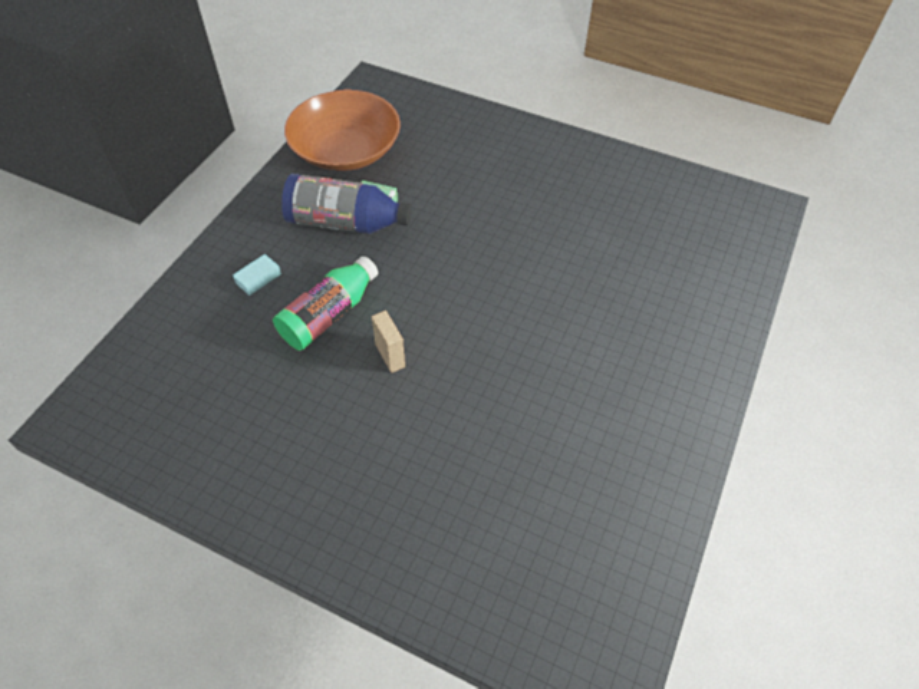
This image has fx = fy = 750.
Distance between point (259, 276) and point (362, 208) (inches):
6.2 inches
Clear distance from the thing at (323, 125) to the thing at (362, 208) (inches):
1.2 inches
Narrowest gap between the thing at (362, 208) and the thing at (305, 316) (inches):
2.1 inches
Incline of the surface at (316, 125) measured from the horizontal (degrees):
41 degrees
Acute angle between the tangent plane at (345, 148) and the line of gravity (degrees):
90 degrees
